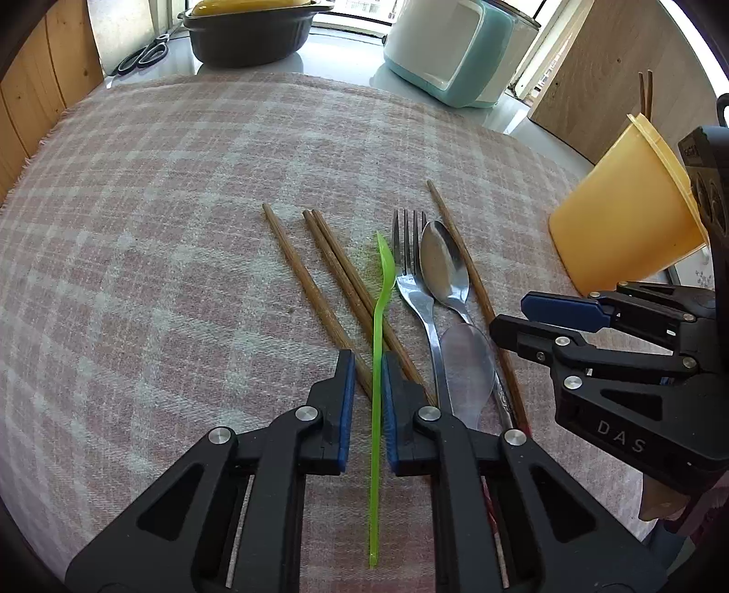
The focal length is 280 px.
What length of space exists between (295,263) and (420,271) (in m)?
0.07

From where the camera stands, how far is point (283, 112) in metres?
0.20

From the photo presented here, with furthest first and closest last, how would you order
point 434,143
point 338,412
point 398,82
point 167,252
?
point 398,82, point 434,143, point 167,252, point 338,412

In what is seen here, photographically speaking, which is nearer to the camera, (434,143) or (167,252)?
(167,252)

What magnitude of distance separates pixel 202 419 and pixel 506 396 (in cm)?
16.4

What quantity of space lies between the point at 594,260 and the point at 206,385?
0.895 feet

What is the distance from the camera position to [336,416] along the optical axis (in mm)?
81

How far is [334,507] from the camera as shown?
10.3 cm

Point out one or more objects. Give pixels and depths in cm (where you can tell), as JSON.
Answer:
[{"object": "single wooden chopstick", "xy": [306, 283], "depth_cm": 14.1}, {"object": "yellow lid", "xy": [247, 6]}, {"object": "yellow cup", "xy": [624, 219]}, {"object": "checked cloth", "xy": [182, 205], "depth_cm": 14.3}, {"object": "metal fork", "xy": [412, 283], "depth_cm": 15.5}, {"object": "green plastic spoon", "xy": [385, 292], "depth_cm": 14.5}]

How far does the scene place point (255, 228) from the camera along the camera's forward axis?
0.15 meters

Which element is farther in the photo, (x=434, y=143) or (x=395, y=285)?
(x=434, y=143)

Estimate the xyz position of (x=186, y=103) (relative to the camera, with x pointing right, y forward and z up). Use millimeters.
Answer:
(-168, 181, 173)

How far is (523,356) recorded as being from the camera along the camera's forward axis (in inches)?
4.61

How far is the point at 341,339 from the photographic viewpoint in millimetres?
135

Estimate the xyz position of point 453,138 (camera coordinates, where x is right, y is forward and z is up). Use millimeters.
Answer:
(84, 232, 142)

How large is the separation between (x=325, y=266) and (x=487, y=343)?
0.338 feet

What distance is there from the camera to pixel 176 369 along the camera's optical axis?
0.362 ft

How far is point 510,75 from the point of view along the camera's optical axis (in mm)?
240
